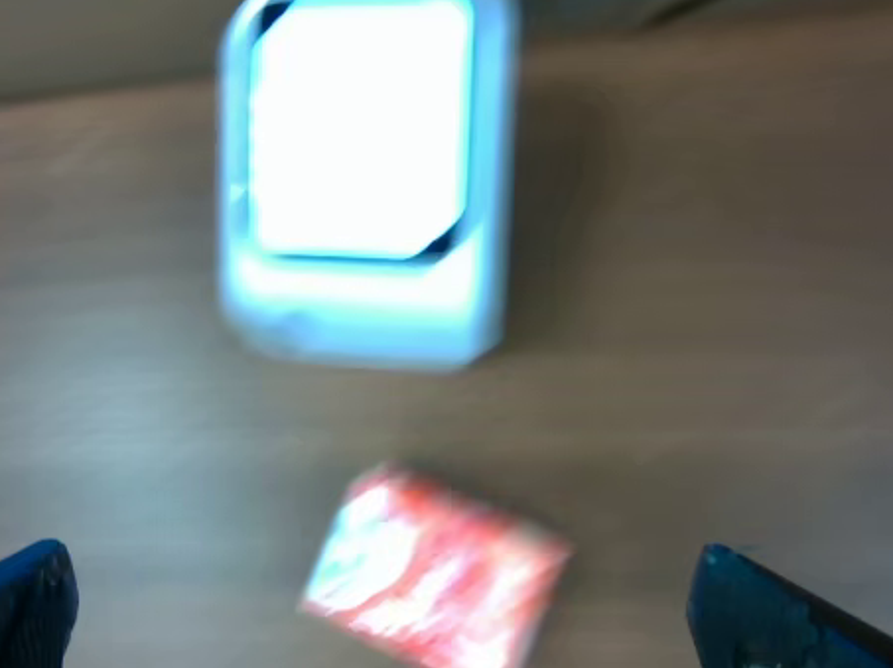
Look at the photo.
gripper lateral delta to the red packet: 2 cm to the right
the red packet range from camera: 23 cm
